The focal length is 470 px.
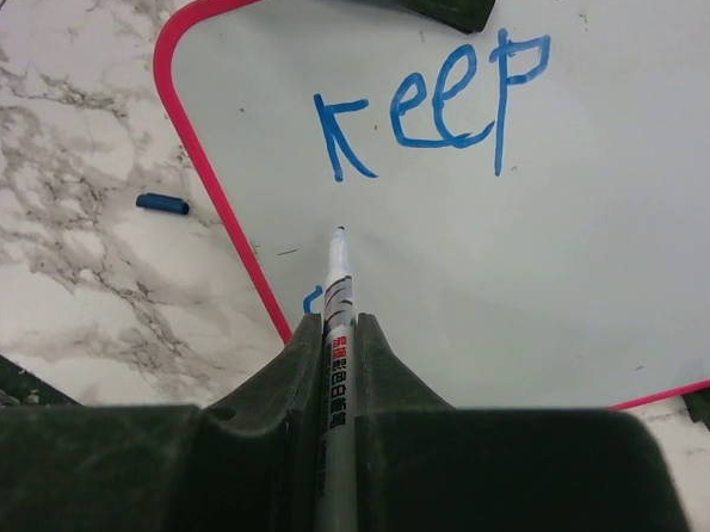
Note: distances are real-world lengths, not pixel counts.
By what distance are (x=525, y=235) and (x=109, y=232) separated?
13.26 inches

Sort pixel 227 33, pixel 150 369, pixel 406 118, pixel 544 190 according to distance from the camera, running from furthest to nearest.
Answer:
pixel 150 369, pixel 544 190, pixel 406 118, pixel 227 33

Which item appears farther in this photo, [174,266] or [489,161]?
[174,266]

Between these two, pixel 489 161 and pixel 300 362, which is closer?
pixel 300 362

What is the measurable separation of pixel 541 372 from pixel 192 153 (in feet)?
0.708

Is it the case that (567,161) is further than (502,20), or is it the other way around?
(567,161)

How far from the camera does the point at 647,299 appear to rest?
0.802 feet

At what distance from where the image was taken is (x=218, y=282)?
1.217ft

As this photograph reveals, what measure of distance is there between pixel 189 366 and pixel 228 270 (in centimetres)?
8.0

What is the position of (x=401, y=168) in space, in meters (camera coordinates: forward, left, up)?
(0.191, -0.019, 0.040)

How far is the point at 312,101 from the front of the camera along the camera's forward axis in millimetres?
173

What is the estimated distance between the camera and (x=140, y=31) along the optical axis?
42.7 cm

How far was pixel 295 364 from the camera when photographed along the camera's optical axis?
101 mm

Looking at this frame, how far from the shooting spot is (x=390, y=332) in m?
0.238

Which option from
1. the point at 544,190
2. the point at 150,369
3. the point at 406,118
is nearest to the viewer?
the point at 406,118

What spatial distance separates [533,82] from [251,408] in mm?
162

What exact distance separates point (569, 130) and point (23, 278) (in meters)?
0.429

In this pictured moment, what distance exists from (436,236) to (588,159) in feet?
0.239

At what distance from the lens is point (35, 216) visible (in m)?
0.407

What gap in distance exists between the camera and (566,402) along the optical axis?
28.2 centimetres

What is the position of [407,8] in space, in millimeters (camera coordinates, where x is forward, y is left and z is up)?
(160, -18, 89)

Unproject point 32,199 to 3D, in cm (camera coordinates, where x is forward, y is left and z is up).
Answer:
(41.0, 28.2, 5.8)

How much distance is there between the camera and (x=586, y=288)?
235 mm
